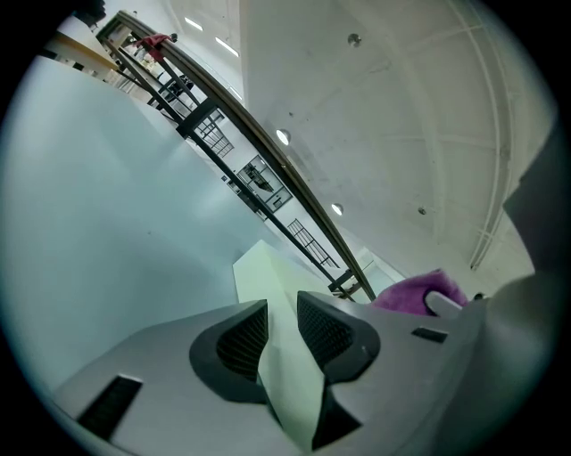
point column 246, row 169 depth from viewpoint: 654.9 cm.
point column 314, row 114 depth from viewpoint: 296.4 cm.
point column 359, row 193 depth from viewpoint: 389.1 cm.
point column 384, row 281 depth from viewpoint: 424.6 cm.
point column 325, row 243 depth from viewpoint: 576.2 cm.
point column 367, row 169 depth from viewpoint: 309.4 cm.
